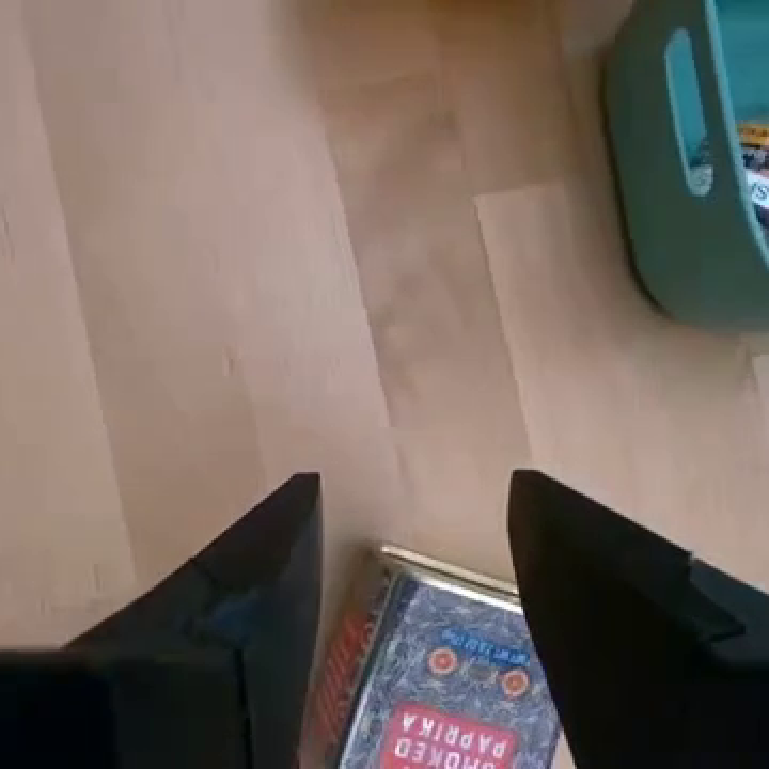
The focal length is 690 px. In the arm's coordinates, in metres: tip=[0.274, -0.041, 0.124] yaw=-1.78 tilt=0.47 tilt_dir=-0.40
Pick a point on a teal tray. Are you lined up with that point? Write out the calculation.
Teal tray: at (680, 214)
Where the gripper would land: (344, 476)
Error right in the image ≈ 0.099 m
Error up in the image ≈ 0.082 m
Image right, in the arm's axes = (cos(yaw), sin(yaw)) = (cos(-1.78), sin(-1.78)) = (-0.208, -0.978)
Image up, in the arm's axes = (-sin(yaw), cos(yaw)) = (0.978, -0.208)
Move = error right × image right + error up × image up = 0.099 × (-0.208, -0.978) + 0.082 × (0.978, -0.208) = (0.060, -0.114) m
Goal = tip + move = (0.274, -0.041) + (0.060, -0.114) = (0.334, -0.155) m
Distance to move = √(0.060² + (-0.114)²) = 0.129 m
Lined up (within 0.02 m)? 0.129 ≥ 0.02, so no
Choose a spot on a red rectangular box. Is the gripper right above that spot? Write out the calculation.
Red rectangular box: at (443, 691)
Where the gripper would land: (344, 476)
Error right in the image ≈ 0.024 m
Error up in the image ≈ -0.057 m
Image right, in the arm's axes = (cos(yaw), sin(yaw)) = (cos(-1.78), sin(-1.78)) = (-0.208, -0.978)
Image up, in the arm's axes = (-sin(yaw), cos(yaw)) = (0.978, -0.208)
Move = error right × image right + error up × image up = 0.024 × (-0.208, -0.978) + (-0.057) × (0.978, -0.208) = (-0.061, -0.012) m
Goal = tip + move = (0.274, -0.041) + (-0.061, -0.012) = (0.213, -0.053) m
Distance to move = √((-0.061)² + (-0.012)²) = 0.062 m
Lined up (within 0.02 m)? 0.062 ≥ 0.02, so no
